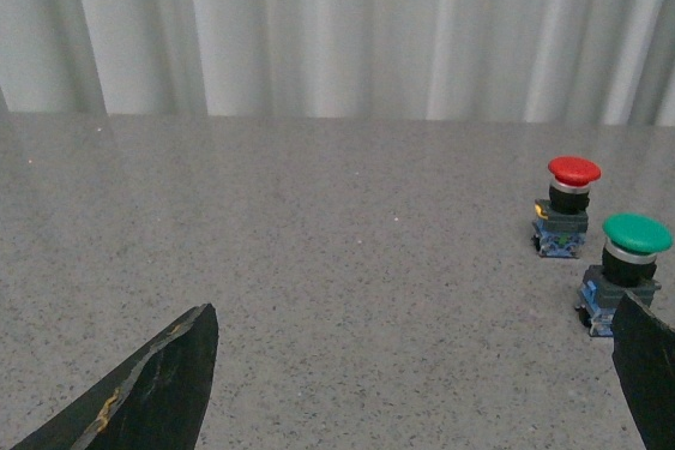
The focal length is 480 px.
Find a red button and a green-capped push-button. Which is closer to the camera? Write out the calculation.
Red button: at (572, 171), depth ≈ 35.3 cm
Green-capped push-button: at (633, 232), depth ≈ 28.2 cm
Depths: 28.2 < 35.3
Closer: green-capped push-button
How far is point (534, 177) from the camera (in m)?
0.525
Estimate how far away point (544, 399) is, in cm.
26.7
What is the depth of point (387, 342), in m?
0.303
